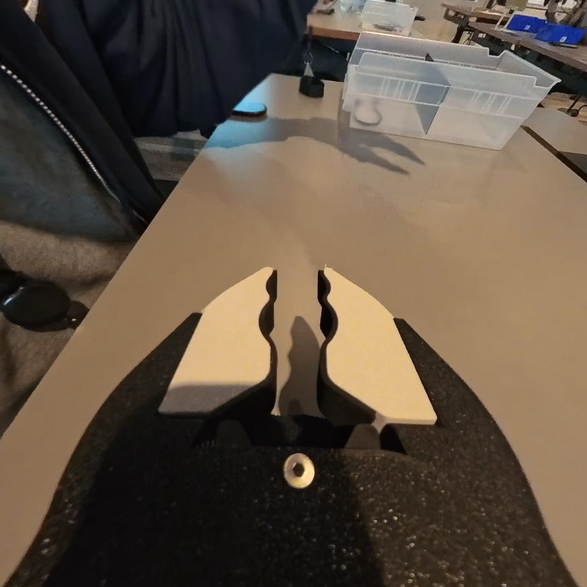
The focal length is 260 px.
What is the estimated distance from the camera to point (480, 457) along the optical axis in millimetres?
57

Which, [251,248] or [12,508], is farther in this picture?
[251,248]

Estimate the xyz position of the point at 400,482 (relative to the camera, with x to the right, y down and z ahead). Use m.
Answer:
(0.020, 0.035, 0.050)

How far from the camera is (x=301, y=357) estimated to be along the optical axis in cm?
18.7

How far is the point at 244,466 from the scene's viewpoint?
0.05m

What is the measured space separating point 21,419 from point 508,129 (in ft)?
2.15

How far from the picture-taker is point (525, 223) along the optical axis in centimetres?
31.3

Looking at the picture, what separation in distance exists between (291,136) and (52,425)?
1.443ft

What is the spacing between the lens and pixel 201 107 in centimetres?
32.9

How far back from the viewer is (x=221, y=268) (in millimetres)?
232

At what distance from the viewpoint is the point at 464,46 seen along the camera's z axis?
1.575ft

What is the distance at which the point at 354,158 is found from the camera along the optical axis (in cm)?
38.3

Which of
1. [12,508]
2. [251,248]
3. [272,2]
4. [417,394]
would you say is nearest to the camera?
[417,394]

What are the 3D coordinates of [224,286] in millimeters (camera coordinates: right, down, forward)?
(-58, -6, 220)

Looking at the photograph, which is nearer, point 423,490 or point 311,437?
point 423,490

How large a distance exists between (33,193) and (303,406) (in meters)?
0.26

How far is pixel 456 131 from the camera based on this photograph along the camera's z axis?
0.43 meters

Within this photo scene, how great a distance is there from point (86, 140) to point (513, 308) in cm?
40.3

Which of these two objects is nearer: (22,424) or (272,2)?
(22,424)

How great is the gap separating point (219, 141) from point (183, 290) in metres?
0.28

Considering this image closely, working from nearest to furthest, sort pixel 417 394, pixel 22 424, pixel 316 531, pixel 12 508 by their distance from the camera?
pixel 316 531
pixel 417 394
pixel 12 508
pixel 22 424

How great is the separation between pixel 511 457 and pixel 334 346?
0.05m

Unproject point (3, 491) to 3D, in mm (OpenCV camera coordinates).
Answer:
(-142, 97, 133)
